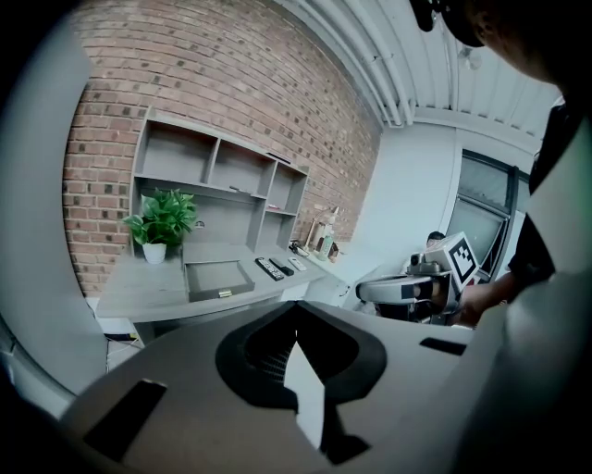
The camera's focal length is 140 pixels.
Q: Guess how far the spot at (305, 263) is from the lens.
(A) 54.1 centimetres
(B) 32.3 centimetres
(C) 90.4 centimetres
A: C
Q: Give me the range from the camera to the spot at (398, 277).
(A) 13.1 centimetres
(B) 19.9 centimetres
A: B
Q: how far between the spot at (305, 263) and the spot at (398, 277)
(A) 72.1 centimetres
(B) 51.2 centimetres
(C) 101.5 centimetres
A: A
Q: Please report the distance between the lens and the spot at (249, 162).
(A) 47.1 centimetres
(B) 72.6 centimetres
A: B
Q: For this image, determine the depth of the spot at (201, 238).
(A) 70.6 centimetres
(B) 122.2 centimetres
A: A
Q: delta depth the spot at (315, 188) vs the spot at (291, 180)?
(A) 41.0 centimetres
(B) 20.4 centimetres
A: B
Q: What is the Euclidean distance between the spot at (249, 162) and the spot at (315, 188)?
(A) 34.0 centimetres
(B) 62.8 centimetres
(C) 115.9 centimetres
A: B
